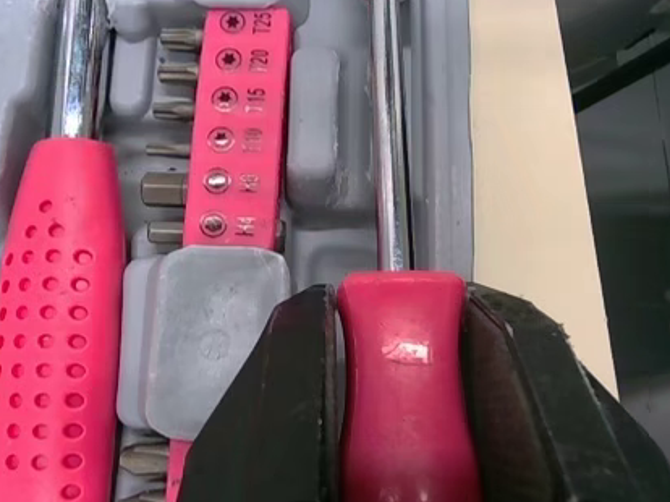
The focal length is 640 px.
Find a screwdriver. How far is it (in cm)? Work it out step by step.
Location: (49, 439)
Endpoints: (4, 250), (124, 258)
Apparent span = sqrt((124 - 4)^2 + (258 - 250)^2) = 120 px
Real span ≈ 1.9 cm
Distance from the camera = focal length * real span / apparent span = 640 * 1.9 / 120 = 10.1 cm
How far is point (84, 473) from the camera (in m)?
0.10
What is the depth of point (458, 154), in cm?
10.8
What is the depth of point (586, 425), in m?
0.06
